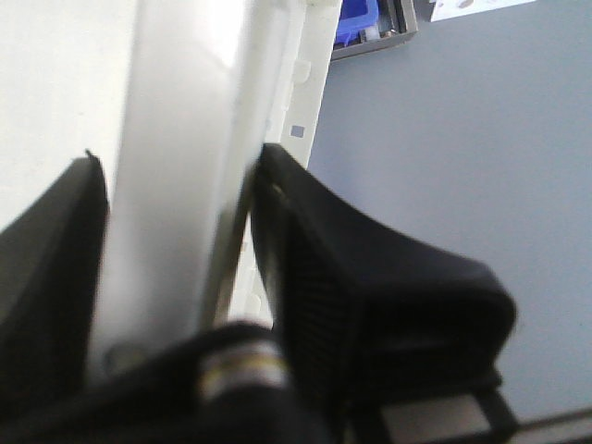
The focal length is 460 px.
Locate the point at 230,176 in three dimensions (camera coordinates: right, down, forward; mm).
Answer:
(-13, -6, 95)

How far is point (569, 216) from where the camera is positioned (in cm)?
103.0

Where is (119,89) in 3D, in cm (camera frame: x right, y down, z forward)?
(-13.1, -8.7, 34.3)

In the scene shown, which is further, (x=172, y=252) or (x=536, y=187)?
(x=536, y=187)

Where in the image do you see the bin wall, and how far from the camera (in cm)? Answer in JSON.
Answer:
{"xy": [176, 111], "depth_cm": 8.6}

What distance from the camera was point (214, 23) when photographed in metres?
0.08

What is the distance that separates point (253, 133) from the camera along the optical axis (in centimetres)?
10.2

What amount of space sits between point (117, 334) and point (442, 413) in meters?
0.06

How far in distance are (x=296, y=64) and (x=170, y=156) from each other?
0.30m

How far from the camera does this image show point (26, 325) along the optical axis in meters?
0.07

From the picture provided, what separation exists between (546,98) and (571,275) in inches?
16.00

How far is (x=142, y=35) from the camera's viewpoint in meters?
0.08

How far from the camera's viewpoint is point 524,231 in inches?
40.76

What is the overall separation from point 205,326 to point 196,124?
0.04m

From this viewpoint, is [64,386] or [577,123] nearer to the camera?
[64,386]

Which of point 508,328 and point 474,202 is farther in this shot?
point 474,202

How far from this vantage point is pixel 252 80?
92 mm

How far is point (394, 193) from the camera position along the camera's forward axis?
107.5 cm
